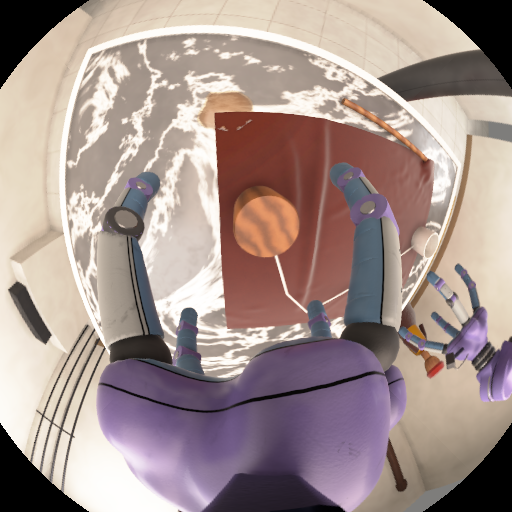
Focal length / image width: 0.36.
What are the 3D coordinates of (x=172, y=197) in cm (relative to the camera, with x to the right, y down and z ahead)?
(-15.9, -11.2, 31.5)

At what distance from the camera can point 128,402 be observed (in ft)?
0.08

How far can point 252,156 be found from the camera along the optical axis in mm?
296

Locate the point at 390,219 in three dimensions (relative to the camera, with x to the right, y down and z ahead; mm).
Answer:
(60, -16, 65)

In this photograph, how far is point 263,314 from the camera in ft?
1.54

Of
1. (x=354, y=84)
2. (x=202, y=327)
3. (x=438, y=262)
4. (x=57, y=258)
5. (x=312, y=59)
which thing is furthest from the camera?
(x=438, y=262)

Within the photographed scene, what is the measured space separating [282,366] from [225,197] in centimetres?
33.0

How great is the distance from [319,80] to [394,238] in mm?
379

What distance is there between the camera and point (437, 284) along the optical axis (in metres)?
0.22

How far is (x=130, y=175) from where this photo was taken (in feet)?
0.92

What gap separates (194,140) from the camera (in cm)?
27.1

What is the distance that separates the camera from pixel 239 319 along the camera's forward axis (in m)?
0.47

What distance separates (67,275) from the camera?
40.58 inches

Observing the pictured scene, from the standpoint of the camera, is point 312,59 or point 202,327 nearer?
point 312,59

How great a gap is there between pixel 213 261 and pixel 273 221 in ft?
0.62

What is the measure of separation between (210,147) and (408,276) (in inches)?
27.26

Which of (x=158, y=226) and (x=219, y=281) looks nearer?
(x=158, y=226)

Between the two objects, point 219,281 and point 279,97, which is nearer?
point 279,97

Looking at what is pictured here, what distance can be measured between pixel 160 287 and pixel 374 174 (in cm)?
56.7

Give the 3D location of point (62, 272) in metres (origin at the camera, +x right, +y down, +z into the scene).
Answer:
(-1.687, 0.144, 0.960)

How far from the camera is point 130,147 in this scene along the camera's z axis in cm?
25.5

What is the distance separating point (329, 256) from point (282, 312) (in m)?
0.19

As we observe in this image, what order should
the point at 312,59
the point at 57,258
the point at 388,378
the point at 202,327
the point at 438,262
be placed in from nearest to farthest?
the point at 388,378
the point at 312,59
the point at 202,327
the point at 57,258
the point at 438,262
